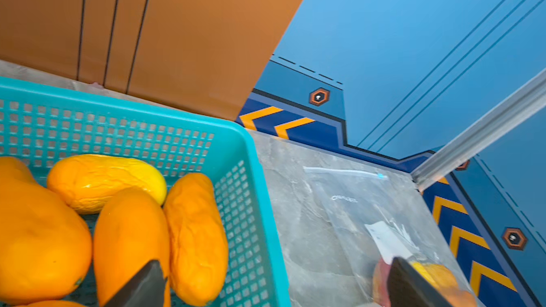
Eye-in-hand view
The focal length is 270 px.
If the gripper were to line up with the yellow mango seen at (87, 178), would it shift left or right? With respect to the fingers, the yellow mango seen at (87, 178) is located on the left.
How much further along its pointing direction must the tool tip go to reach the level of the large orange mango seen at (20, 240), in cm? Counting only the direction the gripper points, the large orange mango seen at (20, 240) is ahead of the jaw tips by 9.2 cm.
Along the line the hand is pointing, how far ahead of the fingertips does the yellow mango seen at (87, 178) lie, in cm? The approach depth from the fingertips to the yellow mango seen at (87, 178) is about 16.9 cm.
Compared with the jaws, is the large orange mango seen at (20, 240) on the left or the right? Aligning the TCP with the large orange mango seen at (20, 240) requires a shift to the left.
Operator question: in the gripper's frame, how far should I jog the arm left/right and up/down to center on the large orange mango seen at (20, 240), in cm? To line the gripper up with the large orange mango seen at (20, 240) in its own frame, it should move 20.8 cm left and 9.4 cm down.
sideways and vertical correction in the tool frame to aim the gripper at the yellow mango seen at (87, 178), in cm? To center the yellow mango seen at (87, 178) on the tool axis, the gripper moves 20.1 cm left and 9.5 cm down.
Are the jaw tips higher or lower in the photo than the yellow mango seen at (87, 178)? The jaw tips are lower in the photo.
